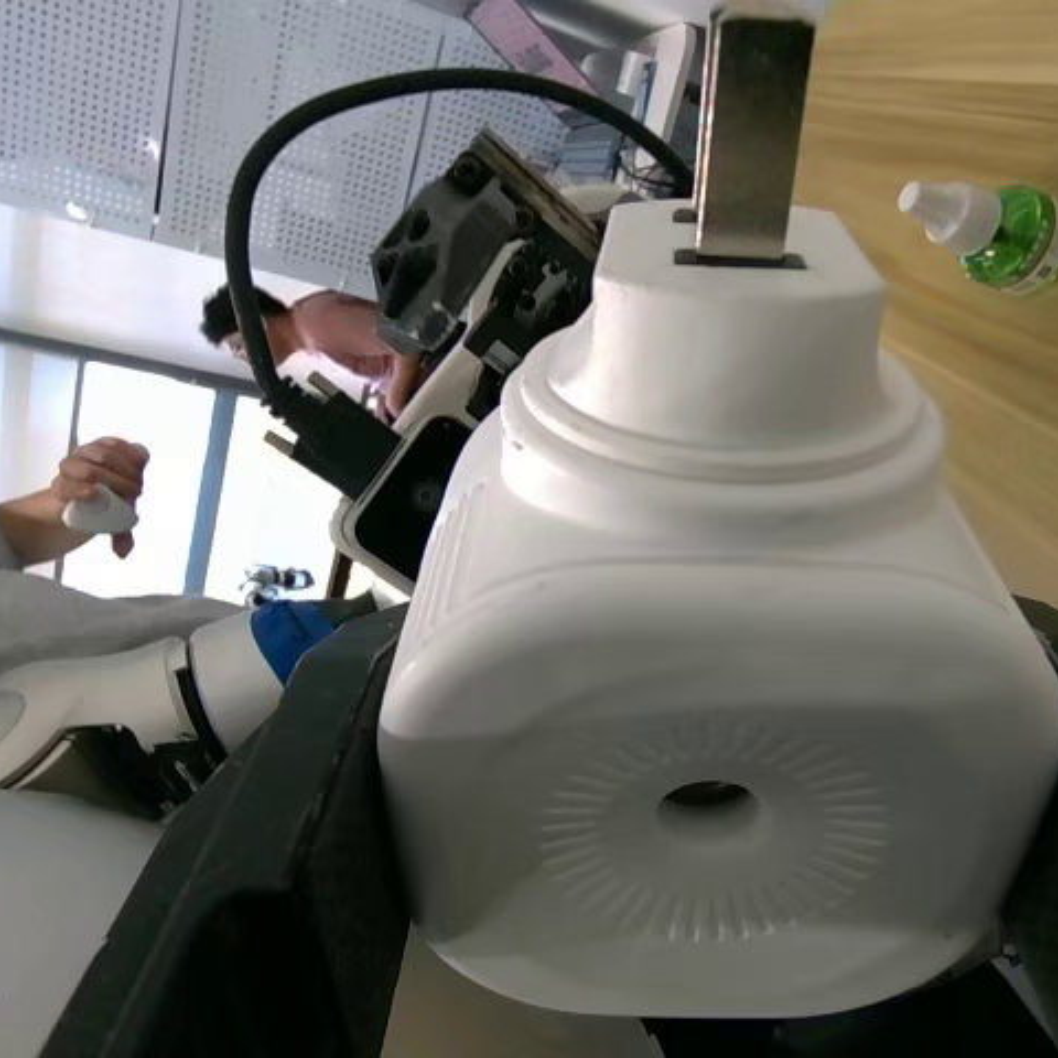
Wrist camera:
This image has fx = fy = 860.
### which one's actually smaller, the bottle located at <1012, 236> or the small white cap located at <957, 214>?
the small white cap

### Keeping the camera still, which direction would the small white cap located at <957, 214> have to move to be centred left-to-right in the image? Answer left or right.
left

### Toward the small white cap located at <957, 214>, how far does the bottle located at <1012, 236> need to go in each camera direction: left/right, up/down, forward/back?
left by 1.1 inches, up by 0.2 inches, back by 0.5 inches

